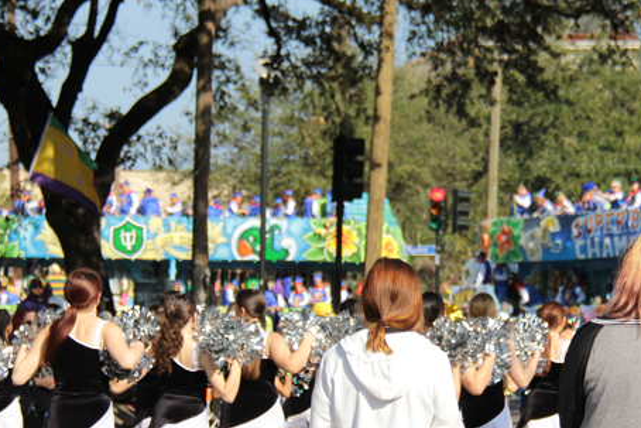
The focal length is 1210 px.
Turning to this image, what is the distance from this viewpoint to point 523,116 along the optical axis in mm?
45574

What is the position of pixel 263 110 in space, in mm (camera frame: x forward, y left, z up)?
(19929, 924, 1674)

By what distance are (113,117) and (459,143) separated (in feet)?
103

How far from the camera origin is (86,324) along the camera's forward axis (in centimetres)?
655

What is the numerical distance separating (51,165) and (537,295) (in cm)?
1456

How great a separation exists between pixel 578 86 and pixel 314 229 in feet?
63.7

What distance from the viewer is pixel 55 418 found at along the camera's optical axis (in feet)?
22.2

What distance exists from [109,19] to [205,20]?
3.79m

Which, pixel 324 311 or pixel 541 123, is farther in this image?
pixel 541 123

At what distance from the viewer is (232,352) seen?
266 inches

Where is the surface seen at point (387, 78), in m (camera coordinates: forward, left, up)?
(15.90, -0.88, 1.77)

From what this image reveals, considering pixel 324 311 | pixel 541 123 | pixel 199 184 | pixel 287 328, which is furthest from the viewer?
pixel 541 123

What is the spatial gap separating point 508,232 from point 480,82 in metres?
10.3

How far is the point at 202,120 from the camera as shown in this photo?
576 inches

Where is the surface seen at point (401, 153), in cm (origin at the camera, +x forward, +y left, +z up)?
(4648, -312, 232)

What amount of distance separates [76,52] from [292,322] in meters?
11.7

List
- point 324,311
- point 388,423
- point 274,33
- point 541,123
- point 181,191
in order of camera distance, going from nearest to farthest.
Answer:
point 388,423 → point 274,33 → point 324,311 → point 541,123 → point 181,191

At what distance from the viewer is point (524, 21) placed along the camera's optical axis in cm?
1735

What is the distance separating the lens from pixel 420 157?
46739mm

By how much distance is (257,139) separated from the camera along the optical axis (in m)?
45.1

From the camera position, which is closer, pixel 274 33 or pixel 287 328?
pixel 287 328

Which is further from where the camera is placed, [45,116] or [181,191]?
[181,191]

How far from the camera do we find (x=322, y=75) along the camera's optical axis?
19188 millimetres
